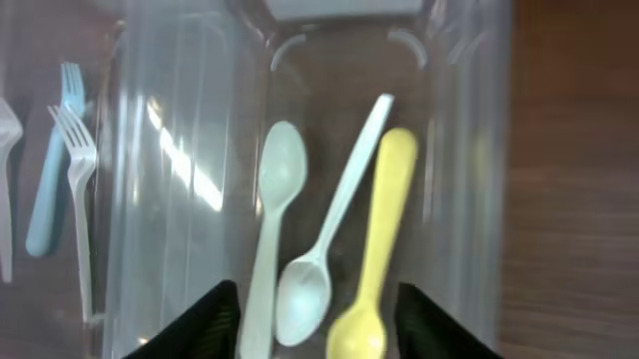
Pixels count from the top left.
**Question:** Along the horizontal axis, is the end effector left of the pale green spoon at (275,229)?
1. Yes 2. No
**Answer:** 2.

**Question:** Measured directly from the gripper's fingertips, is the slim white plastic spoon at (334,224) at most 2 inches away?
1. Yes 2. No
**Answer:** 2.

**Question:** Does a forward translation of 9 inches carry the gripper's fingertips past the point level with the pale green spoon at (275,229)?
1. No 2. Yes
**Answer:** 2.

